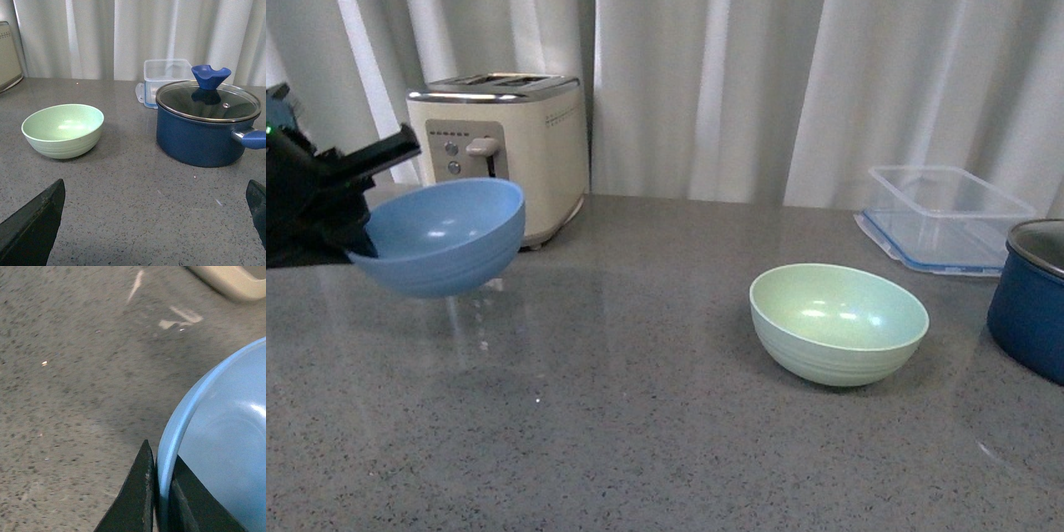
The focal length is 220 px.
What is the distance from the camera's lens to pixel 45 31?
0.696m

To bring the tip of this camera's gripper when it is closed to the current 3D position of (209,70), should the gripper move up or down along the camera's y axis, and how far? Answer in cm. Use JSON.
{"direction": "up", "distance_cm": 12.6}

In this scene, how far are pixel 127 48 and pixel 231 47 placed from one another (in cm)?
31.5

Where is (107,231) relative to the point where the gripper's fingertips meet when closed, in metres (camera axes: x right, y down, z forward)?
(-0.037, 0.088, 0.151)

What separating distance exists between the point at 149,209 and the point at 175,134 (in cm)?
12.2

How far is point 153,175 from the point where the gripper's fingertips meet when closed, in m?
0.237

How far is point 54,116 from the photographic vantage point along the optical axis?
416 millimetres

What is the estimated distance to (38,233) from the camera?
7.6 cm

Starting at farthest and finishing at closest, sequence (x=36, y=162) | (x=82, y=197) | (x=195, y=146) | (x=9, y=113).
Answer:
(x=9, y=113) → (x=36, y=162) → (x=195, y=146) → (x=82, y=197)

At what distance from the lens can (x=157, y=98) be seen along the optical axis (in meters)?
0.363

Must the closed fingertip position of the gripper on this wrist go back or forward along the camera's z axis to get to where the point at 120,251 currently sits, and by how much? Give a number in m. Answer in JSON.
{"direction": "forward", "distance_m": 0.129}

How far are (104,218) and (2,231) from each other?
212mm

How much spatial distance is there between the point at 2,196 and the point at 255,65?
0.767m

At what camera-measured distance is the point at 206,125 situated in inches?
11.99

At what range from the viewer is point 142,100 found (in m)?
0.587

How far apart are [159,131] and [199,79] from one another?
0.107 metres

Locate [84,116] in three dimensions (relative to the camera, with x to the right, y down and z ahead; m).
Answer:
(-0.092, -0.031, 0.426)

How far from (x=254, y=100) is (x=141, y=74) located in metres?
0.448

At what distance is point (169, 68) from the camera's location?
710 mm

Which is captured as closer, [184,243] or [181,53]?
[184,243]

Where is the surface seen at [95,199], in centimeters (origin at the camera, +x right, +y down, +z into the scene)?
(-5.0, 8.9, 29.1)

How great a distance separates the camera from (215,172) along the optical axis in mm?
339

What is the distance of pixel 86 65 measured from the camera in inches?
28.94

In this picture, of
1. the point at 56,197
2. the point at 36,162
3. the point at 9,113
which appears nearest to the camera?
the point at 56,197

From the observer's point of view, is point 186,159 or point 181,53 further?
point 181,53

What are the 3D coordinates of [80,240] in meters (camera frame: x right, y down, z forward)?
(-0.058, 0.118, 0.241)
